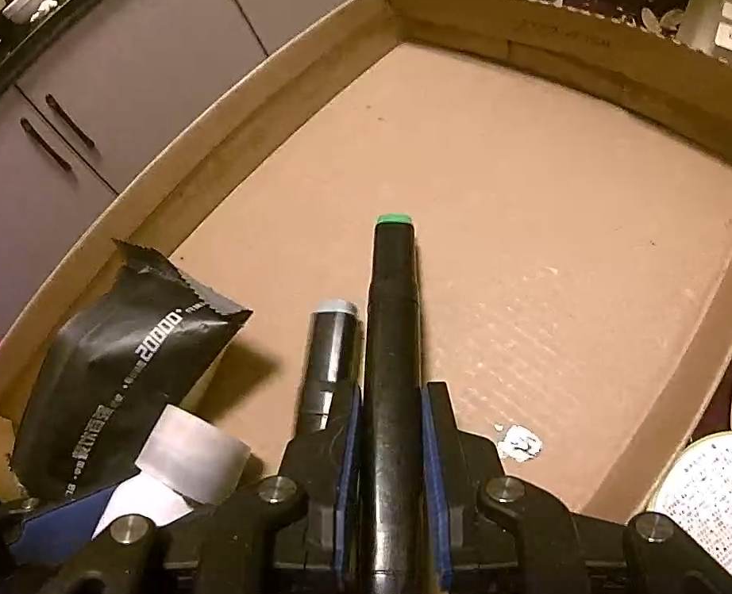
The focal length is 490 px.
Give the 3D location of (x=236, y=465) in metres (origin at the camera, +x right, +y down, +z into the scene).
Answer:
(-0.035, 0.046, 0.125)

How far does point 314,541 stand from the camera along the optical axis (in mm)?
72

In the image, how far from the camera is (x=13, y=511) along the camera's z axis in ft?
0.370

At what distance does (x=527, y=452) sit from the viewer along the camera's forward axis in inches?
4.90

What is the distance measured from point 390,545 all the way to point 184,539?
0.046m

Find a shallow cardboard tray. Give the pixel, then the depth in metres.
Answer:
[595, 46], 0.158 metres

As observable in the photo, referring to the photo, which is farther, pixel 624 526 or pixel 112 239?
pixel 112 239

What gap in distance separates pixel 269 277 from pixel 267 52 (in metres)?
0.801

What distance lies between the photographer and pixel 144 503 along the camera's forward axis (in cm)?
11.6

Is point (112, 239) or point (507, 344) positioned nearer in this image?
point (507, 344)

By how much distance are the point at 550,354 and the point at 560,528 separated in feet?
0.243

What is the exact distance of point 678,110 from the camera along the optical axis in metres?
0.148

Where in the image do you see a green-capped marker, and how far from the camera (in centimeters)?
[392,364], 12.2 centimeters

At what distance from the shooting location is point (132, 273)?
15.9 centimetres

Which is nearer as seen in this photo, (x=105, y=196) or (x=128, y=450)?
(x=128, y=450)

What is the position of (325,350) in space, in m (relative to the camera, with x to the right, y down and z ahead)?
(-0.011, 0.015, 0.139)

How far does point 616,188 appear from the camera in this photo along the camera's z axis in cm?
15.4

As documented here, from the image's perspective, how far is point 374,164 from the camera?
197mm

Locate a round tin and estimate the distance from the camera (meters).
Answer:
(725, 511), 0.076 meters

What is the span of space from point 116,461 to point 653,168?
21.1cm
